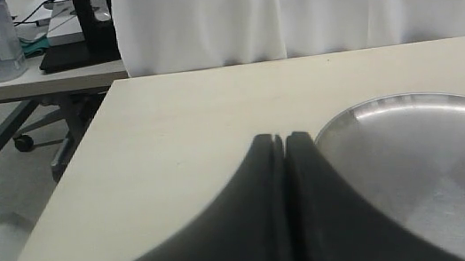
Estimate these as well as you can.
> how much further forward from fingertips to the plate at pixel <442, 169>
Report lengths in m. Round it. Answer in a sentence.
The approach depth from the fingertips to the plate at pixel <442, 169> is about 0.26 m.
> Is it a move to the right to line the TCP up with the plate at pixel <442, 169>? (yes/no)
Yes
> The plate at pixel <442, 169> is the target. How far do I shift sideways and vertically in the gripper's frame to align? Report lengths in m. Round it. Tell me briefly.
You'd move 0.15 m right and 0.17 m down.
